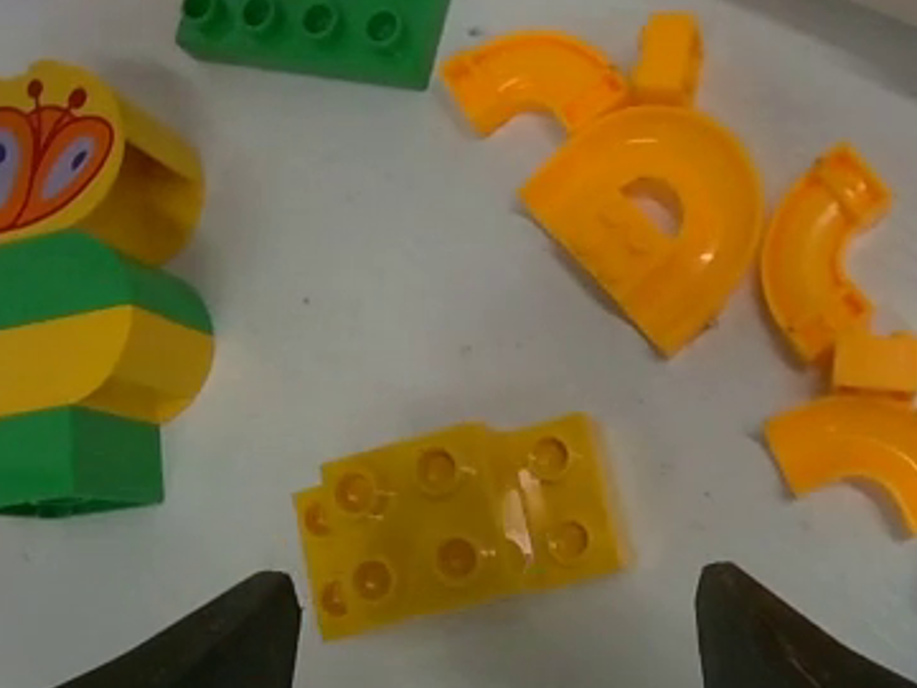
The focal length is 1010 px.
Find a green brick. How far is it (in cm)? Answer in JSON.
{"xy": [318, 1], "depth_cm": 22.4}
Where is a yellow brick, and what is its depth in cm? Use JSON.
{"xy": [455, 524], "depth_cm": 17.7}
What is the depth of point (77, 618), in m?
0.238
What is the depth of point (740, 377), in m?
0.205
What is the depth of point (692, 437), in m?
0.206
